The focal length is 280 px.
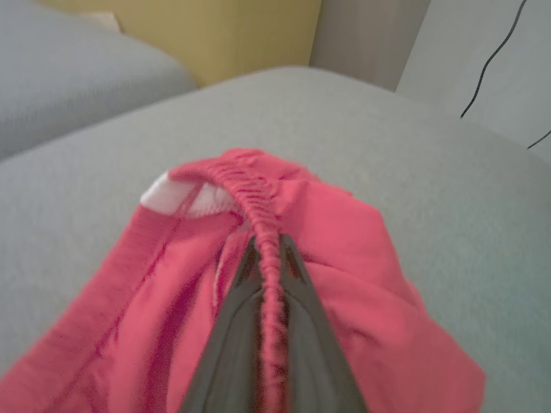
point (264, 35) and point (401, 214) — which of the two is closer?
point (401, 214)

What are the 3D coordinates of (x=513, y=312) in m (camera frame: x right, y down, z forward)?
(0.171, 0.076, 0.195)

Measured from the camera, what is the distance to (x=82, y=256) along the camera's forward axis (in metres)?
0.17

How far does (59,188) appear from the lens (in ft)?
0.73

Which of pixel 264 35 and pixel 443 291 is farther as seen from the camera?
pixel 264 35

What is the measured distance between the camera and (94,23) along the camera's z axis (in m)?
0.76

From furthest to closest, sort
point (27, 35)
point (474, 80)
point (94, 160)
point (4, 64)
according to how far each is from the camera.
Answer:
1. point (474, 80)
2. point (27, 35)
3. point (4, 64)
4. point (94, 160)

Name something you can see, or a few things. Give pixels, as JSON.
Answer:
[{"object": "gathered red band", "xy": [270, 229]}]

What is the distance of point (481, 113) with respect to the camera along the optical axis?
79.3 centimetres

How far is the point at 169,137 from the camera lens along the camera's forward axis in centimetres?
29.4

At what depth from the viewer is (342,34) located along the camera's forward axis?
0.71 meters

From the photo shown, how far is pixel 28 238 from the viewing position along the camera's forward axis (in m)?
0.18

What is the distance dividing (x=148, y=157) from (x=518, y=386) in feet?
1.07

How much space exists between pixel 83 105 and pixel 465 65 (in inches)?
36.46

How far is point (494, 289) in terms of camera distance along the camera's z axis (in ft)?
0.68

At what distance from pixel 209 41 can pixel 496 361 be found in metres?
0.64

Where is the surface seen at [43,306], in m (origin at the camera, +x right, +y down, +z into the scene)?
(-0.128, 0.055, 0.145)

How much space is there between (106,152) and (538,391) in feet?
1.25
